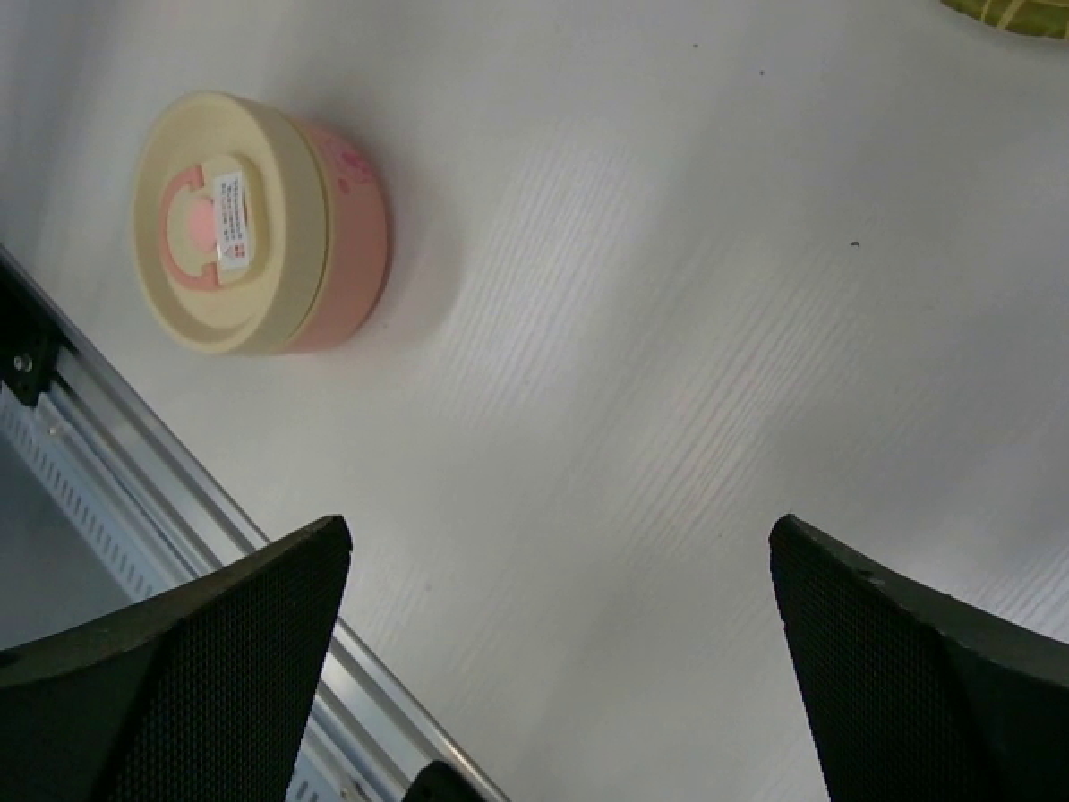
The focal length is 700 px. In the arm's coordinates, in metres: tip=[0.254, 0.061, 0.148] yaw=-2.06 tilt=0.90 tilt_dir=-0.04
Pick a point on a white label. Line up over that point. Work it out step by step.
White label: at (233, 237)
Spot straight below the gripper: (731, 462)
Error right in the picture ≈ -0.205 m
Error up in the picture ≈ 0.091 m
Picture right, in the arm's axes = (cos(yaw), sin(yaw)) = (cos(-2.06), sin(-2.06)) = (-0.470, -0.883)
Picture up, in the arm's axes = (-sin(yaw), cos(yaw)) = (0.883, -0.470)
Move = error right * picture right + error up * picture up = -0.205 * (-0.470, -0.883) + 0.091 * (0.883, -0.470) = (0.177, 0.138) m
Goal = tip + move = (0.254, 0.061) + (0.177, 0.138) = (0.431, 0.199) m
Length of the move = sqrt(0.177^2 + 0.138^2) = 0.224 m
Lined up before moving (within 0.02 m)? 0.224 >= 0.02, so no
